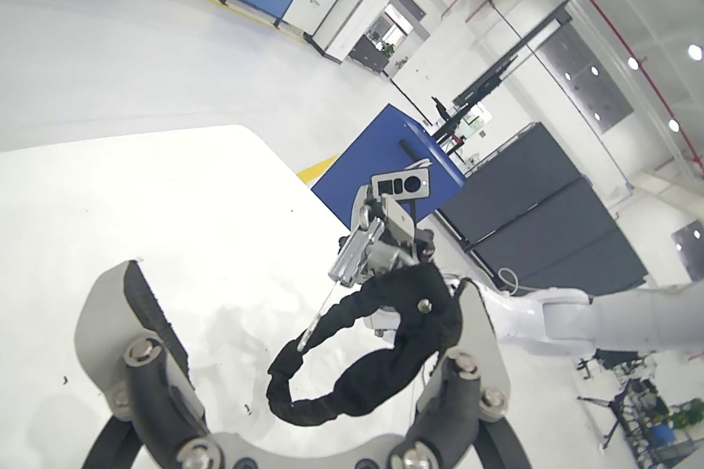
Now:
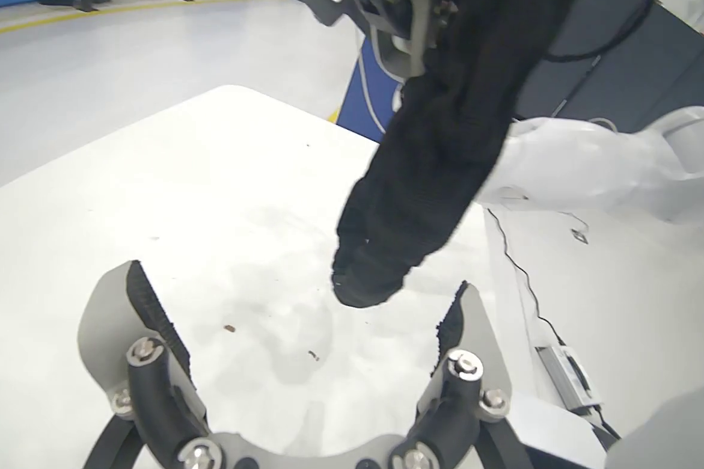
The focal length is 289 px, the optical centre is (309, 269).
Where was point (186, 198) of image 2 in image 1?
[182, 227]
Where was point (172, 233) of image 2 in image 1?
[162, 259]
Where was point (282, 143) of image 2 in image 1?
[274, 200]
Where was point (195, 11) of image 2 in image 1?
[225, 16]
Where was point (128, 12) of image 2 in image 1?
out of view
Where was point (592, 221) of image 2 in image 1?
hidden
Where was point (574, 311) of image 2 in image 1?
hidden
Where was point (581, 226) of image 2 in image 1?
hidden
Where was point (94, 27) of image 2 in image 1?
out of view
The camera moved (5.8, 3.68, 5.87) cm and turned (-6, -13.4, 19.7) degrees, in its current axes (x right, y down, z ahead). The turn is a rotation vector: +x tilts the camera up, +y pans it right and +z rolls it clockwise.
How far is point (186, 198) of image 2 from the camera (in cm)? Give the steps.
Same point in image 1: (182, 227)
Lens distortion: small
With the camera's turn undone = (182, 227) rotated by (6, 13.4, -19.7) degrees = (243, 232)
Disparity in x = 243 - 186 = 57 px
Pixels from centre = 243 - 309 = -66 px
Depth = (focal length * move right - pixels from centre * move ahead) / disparity = (289 * 5.8 - (-66) * 5.87) / 57 = (1676.2 - (-387.42)) / 57 = 2063.62 / 57 = 36.2 cm
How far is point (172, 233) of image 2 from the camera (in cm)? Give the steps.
Same point in image 1: (162, 259)
Lens distortion: small
With the camera's turn undone = (162, 259) rotated by (6, 13.4, -19.7) degrees = (238, 266)
Disparity in x = 238 - 172 = 66 px
Pixels from centre = 238 - 309 = -71 px
Depth = (focal length * move right - pixels from centre * move ahead) / disparity = (289 * 5.8 - (-71) * 5.87) / 66 = (1676.2 - (-416.77)) / 66 = 2092.97 / 66 = 31.7 cm
